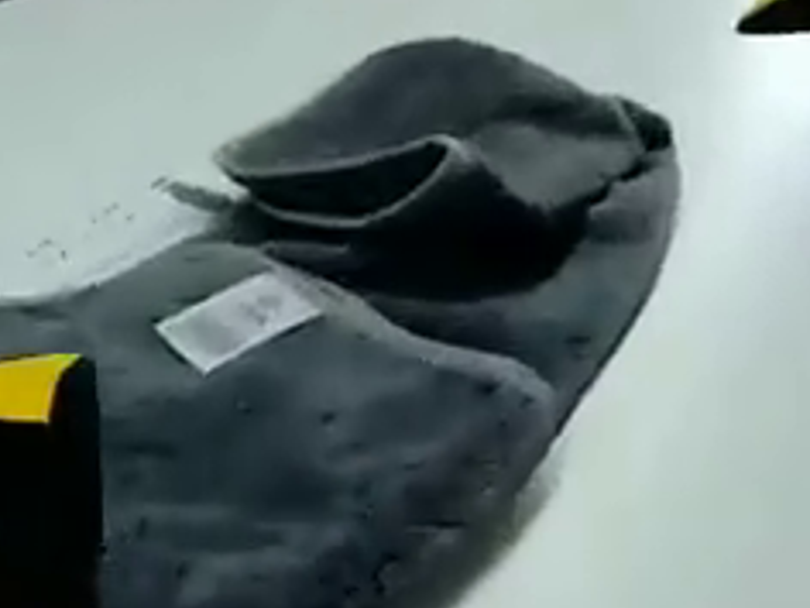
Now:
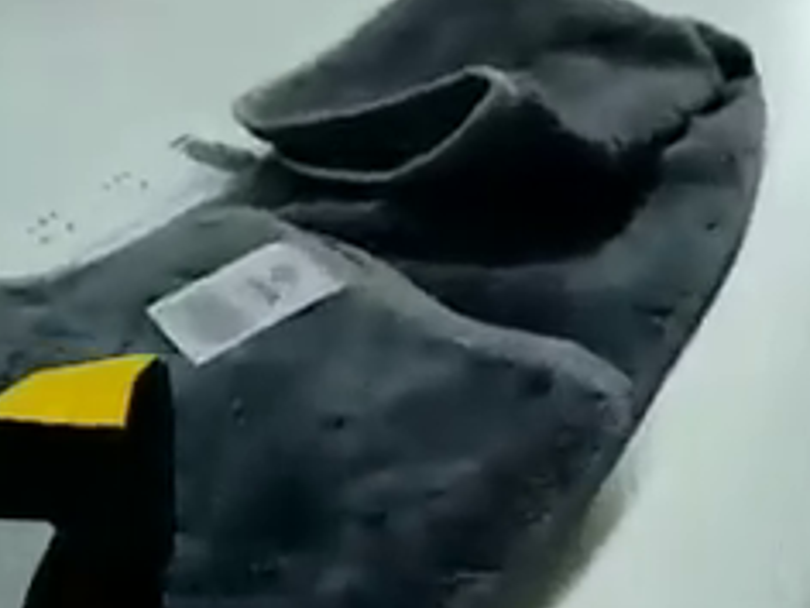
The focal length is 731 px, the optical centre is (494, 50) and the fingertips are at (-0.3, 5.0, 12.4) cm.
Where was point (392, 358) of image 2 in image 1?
[368, 369]
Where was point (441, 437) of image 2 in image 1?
[412, 427]
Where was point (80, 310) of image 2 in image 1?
[97, 327]
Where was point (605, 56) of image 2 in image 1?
[542, 126]
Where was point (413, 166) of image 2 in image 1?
[380, 216]
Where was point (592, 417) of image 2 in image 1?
[527, 416]
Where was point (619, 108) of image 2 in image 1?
[554, 174]
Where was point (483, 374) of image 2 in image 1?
[443, 381]
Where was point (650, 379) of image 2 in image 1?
[570, 395]
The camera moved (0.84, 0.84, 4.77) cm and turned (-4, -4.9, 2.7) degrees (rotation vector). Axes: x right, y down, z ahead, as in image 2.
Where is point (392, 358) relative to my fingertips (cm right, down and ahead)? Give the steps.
Match in image 1: (368, 369)
Lens distortion: too large to triangulate
Depth by eye: about 16.7 cm
Right of the camera: about -2.5 cm
Down from the camera: about 7.6 cm
Offset = (right, down, depth) - fingertips = (-2.5, 7.6, 16.7) - (-0.3, 5.0, 12.4) = (-2.2, 2.6, 4.3) cm
Between the fingers? no
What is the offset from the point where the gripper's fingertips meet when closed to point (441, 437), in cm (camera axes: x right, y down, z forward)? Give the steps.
Match in image 1: (412, 427)
Lens distortion: too large to triangulate
Depth by eye: about 14.2 cm
Right of the camera: about -1.2 cm
Down from the camera: about 8.4 cm
Offset = (right, down, depth) - fingertips = (-1.2, 8.4, 14.2) - (-0.3, 5.0, 12.4) = (-0.9, 3.4, 1.8) cm
Between the fingers? no
